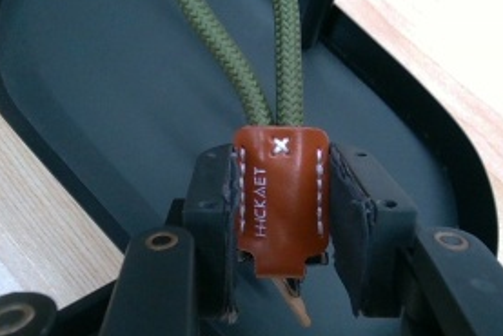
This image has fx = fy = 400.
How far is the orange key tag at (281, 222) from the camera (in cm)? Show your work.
Physical size ≈ 3.8 cm
Edges: (281, 128), (281, 276)
Apparent size = 276 - 128 = 148 px
Depth = focal length · physical size / apparent size = 400 · 3.8 / 148 = 10.3 cm
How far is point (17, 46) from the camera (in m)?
0.219
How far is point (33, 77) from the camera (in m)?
0.216
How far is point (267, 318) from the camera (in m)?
0.194
